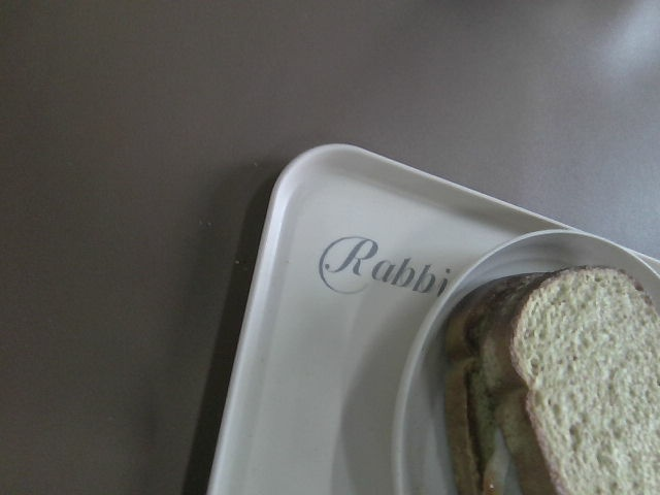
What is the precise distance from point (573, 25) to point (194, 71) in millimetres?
252

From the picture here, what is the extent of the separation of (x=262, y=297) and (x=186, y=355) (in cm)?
3.7

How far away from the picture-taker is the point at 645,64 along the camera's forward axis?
0.34 meters

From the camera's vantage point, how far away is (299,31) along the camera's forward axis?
0.765ft

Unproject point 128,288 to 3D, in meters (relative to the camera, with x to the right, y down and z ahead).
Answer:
(-0.077, 0.015, 0.184)

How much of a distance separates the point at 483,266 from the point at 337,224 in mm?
73

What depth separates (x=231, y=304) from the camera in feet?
0.65

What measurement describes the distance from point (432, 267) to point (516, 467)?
0.09 metres

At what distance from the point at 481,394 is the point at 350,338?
59 millimetres

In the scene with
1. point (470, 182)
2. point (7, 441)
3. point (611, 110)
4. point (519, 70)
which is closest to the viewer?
point (7, 441)

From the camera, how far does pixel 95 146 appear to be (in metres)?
0.19

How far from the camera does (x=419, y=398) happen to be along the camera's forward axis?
213mm

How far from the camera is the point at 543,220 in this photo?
10.32 inches

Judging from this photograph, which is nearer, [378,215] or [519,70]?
[378,215]

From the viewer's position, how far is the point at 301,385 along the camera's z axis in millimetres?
201

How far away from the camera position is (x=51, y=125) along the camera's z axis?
0.18 metres

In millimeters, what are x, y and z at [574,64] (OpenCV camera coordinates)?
(156, -119, 306)

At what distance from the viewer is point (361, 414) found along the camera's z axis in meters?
0.21

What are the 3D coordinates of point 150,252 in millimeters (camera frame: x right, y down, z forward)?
(-71, 1, 189)

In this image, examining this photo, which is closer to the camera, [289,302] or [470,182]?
[289,302]

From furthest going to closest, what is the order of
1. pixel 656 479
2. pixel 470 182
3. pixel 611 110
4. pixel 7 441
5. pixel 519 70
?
pixel 611 110 > pixel 519 70 > pixel 470 182 > pixel 656 479 > pixel 7 441

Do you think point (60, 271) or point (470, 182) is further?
point (470, 182)

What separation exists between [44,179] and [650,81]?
1.232 ft
